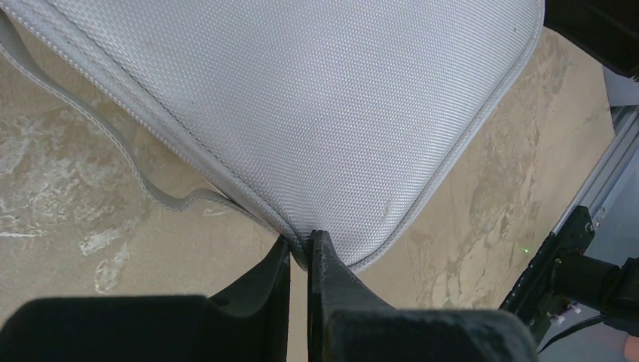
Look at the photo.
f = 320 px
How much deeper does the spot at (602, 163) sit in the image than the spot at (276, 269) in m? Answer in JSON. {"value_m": 0.391}
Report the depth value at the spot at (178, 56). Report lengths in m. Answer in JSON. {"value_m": 0.114}
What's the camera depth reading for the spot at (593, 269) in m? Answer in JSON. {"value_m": 0.402}
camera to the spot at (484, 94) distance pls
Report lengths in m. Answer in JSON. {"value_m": 0.185}
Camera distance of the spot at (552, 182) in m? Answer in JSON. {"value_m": 0.433}
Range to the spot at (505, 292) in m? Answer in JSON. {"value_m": 0.417}
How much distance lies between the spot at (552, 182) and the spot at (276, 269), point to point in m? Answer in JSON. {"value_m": 0.465}
